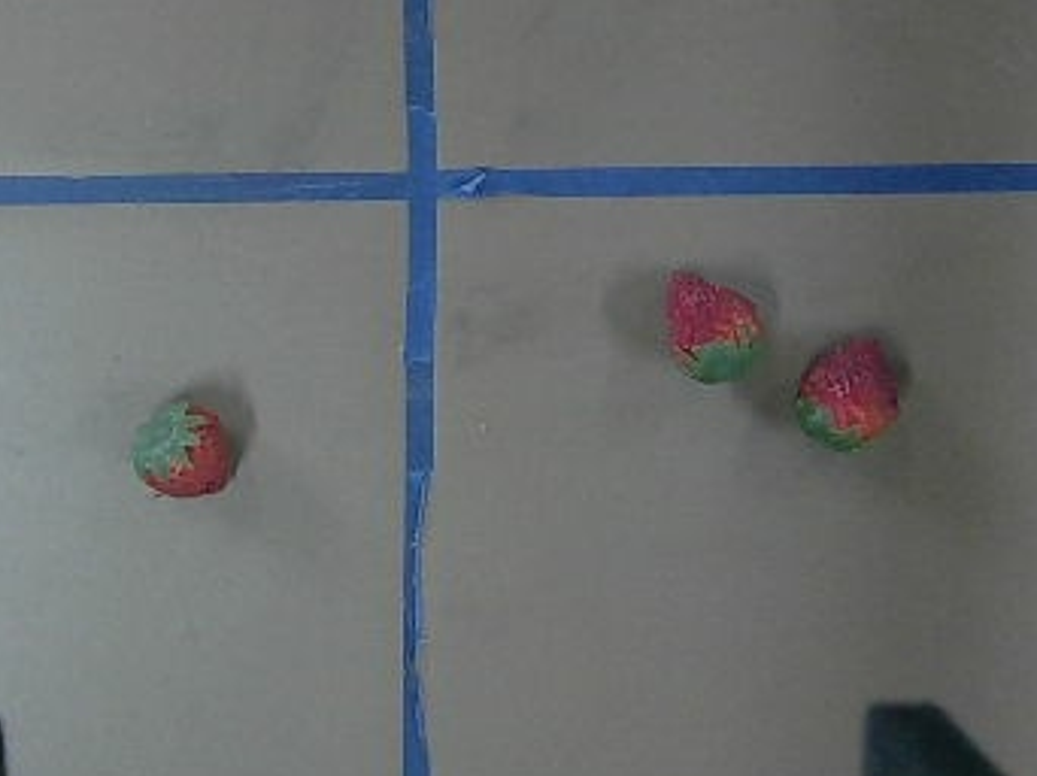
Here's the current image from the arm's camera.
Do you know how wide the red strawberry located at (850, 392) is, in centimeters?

The red strawberry located at (850, 392): about 3.5 centimeters.

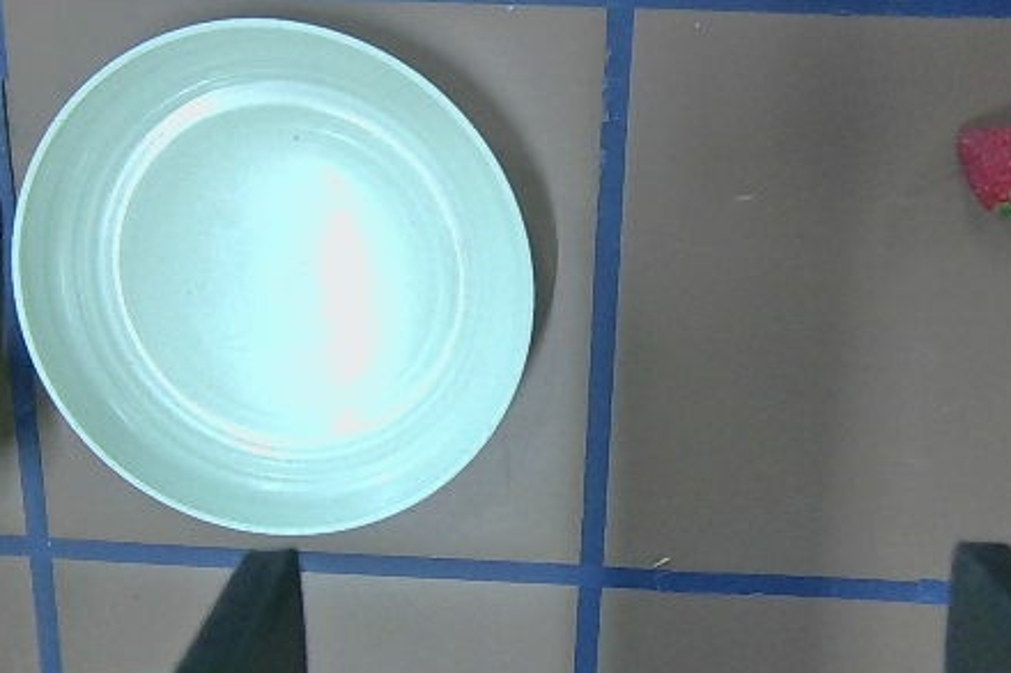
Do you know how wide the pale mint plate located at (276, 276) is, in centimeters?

The pale mint plate located at (276, 276): about 19.2 centimeters.

